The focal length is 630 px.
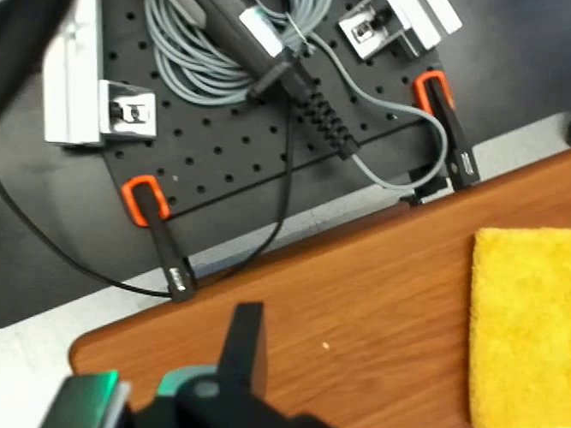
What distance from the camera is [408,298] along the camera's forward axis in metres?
0.52

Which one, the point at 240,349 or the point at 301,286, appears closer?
the point at 240,349

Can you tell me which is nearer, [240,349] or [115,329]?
[240,349]

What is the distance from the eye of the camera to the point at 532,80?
22.34 inches

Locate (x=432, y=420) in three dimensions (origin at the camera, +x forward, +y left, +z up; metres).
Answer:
(0.521, -0.126, -0.177)

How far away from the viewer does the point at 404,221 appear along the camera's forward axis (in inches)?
20.26

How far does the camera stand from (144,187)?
53.2 centimetres

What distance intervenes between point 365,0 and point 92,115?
0.774ft

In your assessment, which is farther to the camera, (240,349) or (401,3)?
(401,3)

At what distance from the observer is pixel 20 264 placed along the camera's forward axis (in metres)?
0.54

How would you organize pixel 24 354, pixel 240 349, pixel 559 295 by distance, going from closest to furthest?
pixel 240 349
pixel 559 295
pixel 24 354

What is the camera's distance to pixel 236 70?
0.53 meters

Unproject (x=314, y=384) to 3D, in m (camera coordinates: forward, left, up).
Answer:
(0.509, -0.024, -0.141)

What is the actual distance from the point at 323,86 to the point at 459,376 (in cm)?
27.4

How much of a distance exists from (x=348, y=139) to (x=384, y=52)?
0.304 feet

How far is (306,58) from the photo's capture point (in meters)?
0.54

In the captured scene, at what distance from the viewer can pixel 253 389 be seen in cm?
12.6

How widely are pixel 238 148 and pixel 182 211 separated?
7.1 centimetres

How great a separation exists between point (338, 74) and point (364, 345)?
0.23m

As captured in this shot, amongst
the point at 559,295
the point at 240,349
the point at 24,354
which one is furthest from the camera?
the point at 24,354

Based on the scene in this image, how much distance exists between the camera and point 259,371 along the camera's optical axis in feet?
0.44

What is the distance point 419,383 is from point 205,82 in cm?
31.0

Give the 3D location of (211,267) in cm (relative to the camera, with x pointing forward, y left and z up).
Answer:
(56.1, 6.5, -4.8)
